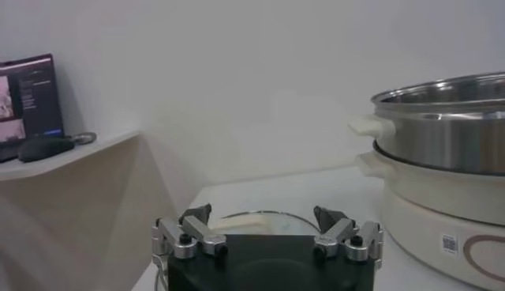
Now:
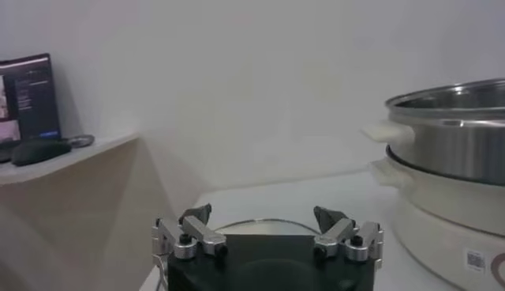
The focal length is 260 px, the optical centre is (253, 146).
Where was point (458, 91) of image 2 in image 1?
[442, 86]
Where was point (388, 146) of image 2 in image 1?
[375, 140]
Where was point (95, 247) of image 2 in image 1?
[99, 242]
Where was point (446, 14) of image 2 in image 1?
[436, 11]
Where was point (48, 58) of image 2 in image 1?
[51, 59]
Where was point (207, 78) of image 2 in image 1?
[204, 76]
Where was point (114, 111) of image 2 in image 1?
[115, 110]
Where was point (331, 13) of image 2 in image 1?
[324, 12]
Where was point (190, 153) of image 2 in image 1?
[189, 149]
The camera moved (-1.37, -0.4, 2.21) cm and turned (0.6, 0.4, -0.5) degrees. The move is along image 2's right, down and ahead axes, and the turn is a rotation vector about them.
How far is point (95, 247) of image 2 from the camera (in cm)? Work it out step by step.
Same point in image 1: (99, 242)
Lens distortion: small
With the camera's turn undone = (99, 242) rotated by (-0.6, -0.4, 0.5) degrees = (95, 244)
Parallax in y = 244 - 247 = -3 px, too small to triangulate
Estimated depth ≈ 89.4 cm
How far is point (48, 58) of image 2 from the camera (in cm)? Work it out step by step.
Same point in image 1: (51, 59)
Lens distortion: small
With the camera's turn undone = (51, 59) rotated by (-0.6, -0.4, 0.5) degrees = (50, 60)
Parallax in x = 50 - 48 = 2 px, too small to triangulate
Estimated depth ≈ 72.8 cm
